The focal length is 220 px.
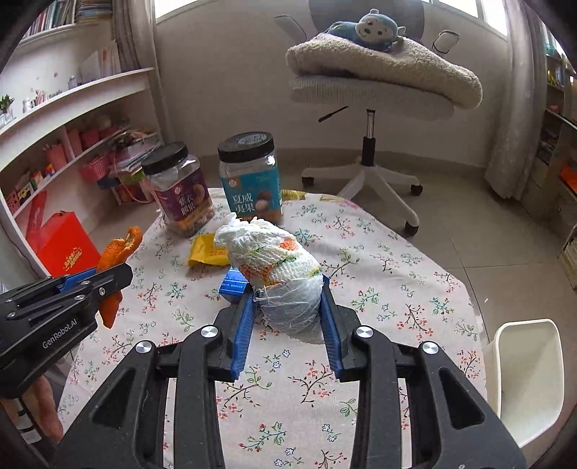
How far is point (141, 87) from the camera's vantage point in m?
0.798

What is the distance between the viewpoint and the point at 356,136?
110.7 centimetres

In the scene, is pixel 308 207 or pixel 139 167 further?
pixel 139 167

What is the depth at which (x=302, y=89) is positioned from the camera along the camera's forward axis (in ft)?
1.574

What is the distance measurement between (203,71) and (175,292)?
117.6cm

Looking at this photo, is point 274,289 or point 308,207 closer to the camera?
point 274,289

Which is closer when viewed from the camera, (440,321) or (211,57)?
(440,321)

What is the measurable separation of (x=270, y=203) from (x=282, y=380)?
0.272 meters

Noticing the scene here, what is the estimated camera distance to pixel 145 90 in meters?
0.855

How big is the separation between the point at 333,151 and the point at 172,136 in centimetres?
94.9

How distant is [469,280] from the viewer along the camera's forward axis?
554 millimetres

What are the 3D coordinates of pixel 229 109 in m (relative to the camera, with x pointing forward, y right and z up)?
(1.061, -0.326, 0.699)

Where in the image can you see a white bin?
(526,375)

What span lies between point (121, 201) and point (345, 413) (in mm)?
1521

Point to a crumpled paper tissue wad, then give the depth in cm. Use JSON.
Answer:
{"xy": [277, 275], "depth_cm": 10.4}

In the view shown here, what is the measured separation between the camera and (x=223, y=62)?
86.8 centimetres

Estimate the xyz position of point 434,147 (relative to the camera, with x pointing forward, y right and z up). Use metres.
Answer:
(1.039, 0.864, 0.525)

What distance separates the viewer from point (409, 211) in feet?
2.280

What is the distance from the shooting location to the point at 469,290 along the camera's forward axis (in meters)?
0.527
